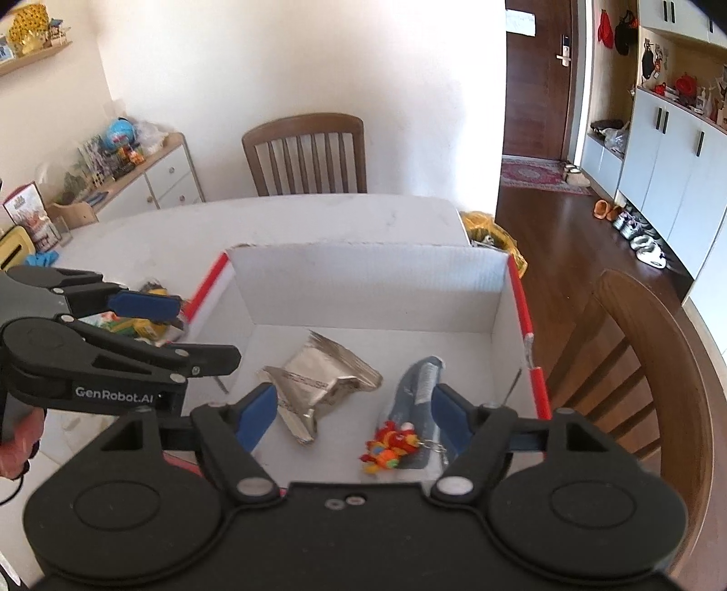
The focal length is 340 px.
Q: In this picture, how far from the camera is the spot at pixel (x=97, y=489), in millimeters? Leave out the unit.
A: 44
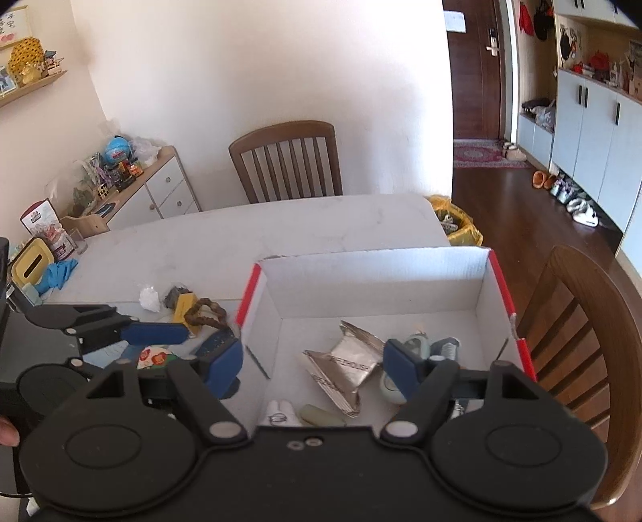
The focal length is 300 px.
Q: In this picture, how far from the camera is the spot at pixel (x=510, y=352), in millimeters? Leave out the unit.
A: 232
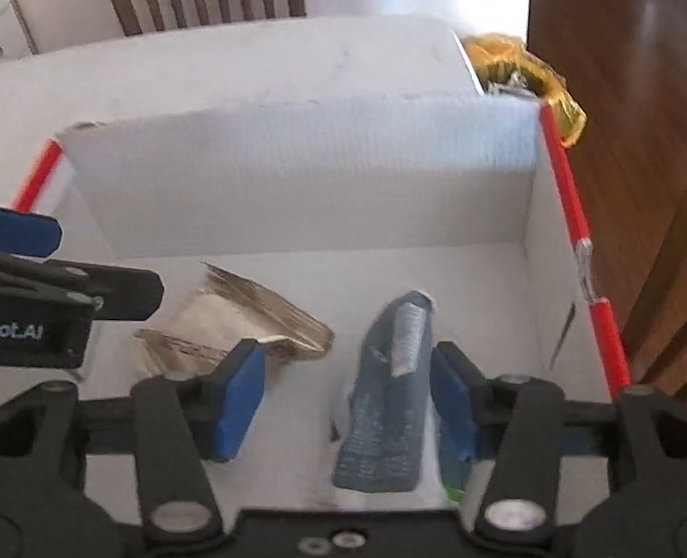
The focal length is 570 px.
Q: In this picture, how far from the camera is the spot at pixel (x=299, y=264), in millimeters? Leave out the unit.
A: 352
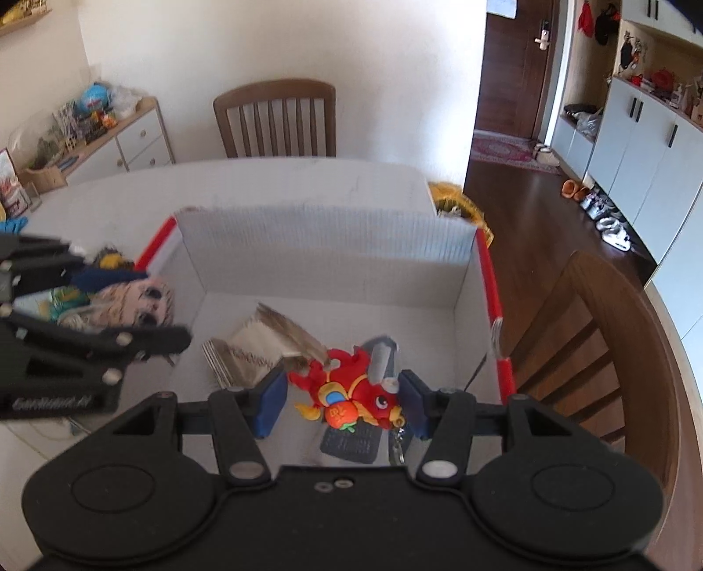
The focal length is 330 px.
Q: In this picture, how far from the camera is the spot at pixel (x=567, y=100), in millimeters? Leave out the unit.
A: 1849
